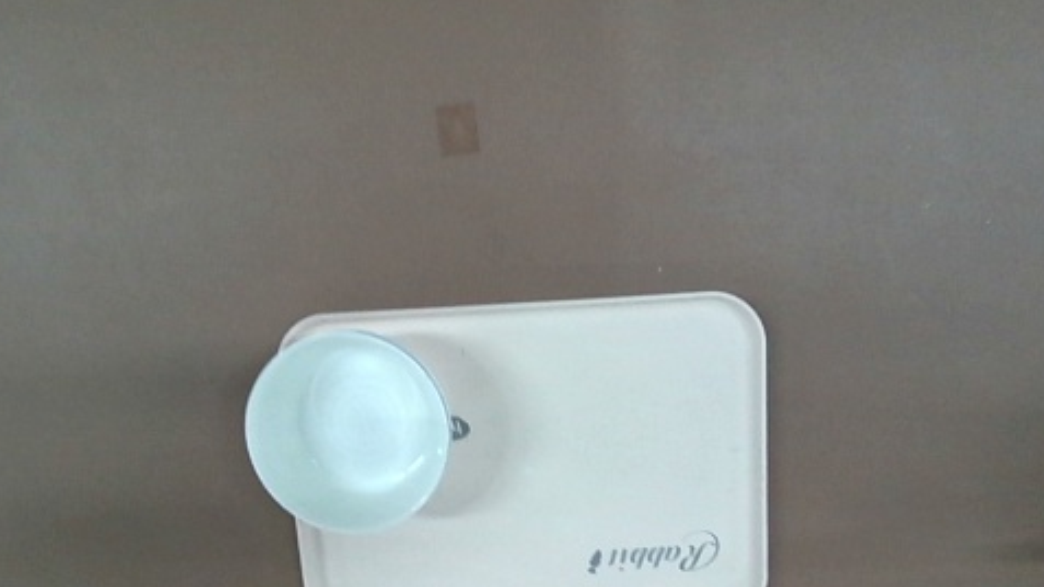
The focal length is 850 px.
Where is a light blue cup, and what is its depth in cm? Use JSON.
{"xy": [346, 423], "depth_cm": 53.4}
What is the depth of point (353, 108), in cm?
50.9
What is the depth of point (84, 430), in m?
0.557
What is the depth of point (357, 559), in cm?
56.9
